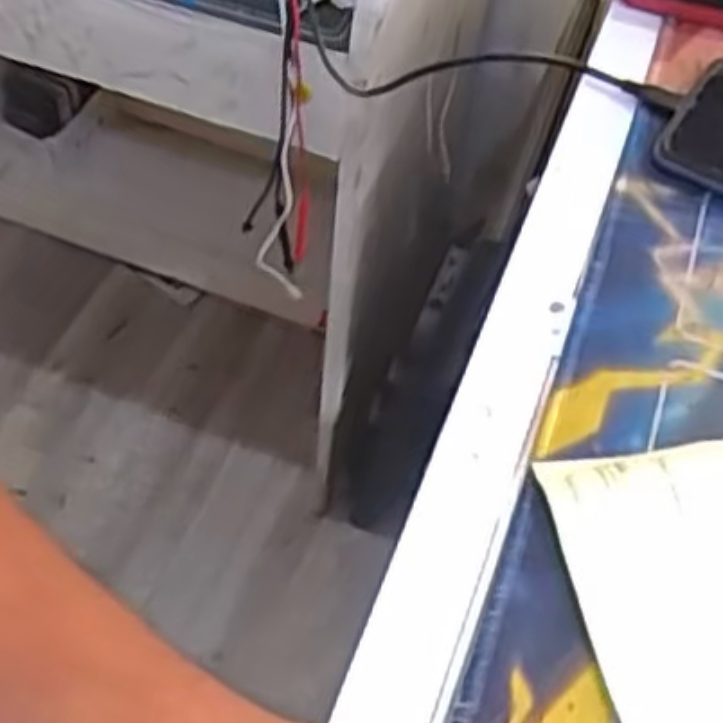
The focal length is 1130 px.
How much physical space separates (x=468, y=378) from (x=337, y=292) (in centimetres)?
77.9

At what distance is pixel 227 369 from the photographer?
1.621 m

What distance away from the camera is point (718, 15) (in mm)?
471

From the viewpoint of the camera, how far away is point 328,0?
89.0 centimetres

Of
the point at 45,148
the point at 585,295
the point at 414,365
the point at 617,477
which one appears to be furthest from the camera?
the point at 45,148

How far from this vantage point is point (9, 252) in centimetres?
169.2

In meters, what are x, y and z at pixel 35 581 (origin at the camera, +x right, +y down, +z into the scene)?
(-0.088, 0.058, 0.310)

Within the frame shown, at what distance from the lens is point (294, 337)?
1.602 meters

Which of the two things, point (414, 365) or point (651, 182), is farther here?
point (414, 365)

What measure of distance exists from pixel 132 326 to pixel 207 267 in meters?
0.150

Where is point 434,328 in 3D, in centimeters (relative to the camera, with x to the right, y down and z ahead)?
(7.3, -3.5, 114.3)

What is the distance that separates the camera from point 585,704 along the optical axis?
31.8 cm

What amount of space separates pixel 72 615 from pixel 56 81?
1313 millimetres

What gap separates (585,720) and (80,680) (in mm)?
133

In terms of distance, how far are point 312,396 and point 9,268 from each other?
511mm

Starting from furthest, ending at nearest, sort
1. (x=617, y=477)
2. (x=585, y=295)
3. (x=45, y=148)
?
(x=45, y=148), (x=585, y=295), (x=617, y=477)

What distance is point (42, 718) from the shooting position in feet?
0.916

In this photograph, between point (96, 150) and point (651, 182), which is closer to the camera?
point (651, 182)

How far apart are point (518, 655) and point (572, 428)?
78 millimetres

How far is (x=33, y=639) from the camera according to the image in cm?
29.4

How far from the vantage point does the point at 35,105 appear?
59.82 inches

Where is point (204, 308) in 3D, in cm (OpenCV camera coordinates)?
(-23.3, -8.0, 166.0)

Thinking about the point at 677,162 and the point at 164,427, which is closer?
the point at 677,162
